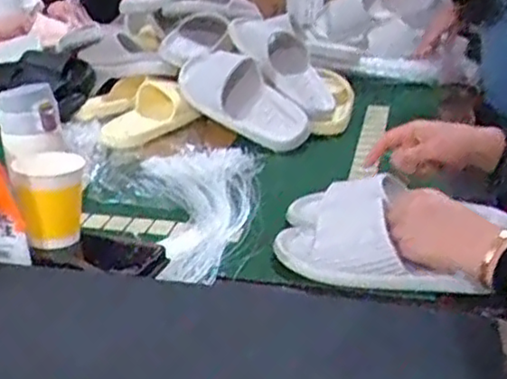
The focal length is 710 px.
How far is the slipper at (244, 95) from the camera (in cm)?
128.3
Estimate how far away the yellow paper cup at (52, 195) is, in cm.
74.7
